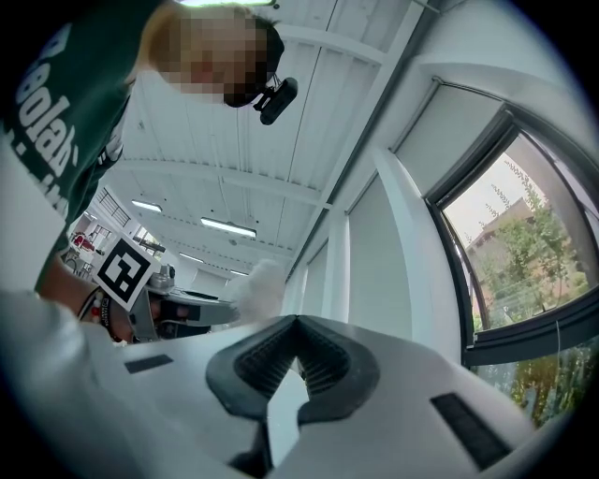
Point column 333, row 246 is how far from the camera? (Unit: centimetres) Around 146.8 centimetres
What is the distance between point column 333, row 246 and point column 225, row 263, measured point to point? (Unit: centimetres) Around 437.4 centimetres
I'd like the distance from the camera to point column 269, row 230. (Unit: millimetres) Around 2859 millimetres
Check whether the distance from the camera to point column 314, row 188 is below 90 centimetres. No
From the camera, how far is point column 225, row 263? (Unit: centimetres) Around 460.2 centimetres
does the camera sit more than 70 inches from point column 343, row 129 No
